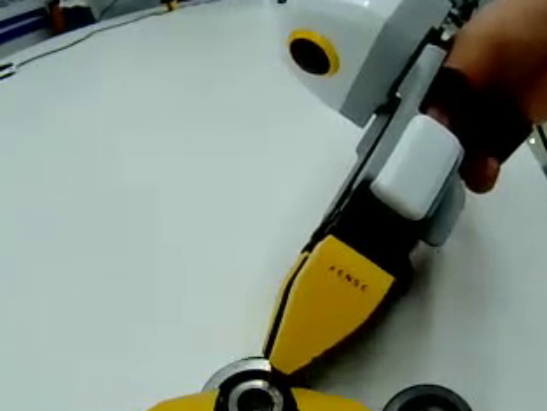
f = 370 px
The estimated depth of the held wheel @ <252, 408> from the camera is 0.120 metres.
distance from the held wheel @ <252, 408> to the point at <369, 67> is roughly 0.147 metres
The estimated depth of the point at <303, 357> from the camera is 0.121 metres.
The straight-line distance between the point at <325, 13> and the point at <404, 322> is 0.148 metres.
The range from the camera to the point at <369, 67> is 0.152 metres.
